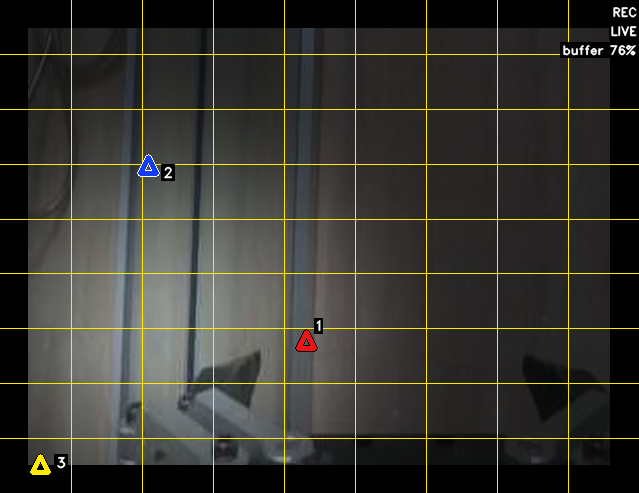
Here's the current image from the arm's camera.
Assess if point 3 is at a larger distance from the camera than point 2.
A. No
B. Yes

B. Yes

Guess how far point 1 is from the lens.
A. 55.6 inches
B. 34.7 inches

B. 34.7 inches

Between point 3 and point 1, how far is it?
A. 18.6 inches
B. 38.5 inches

A. 18.6 inches

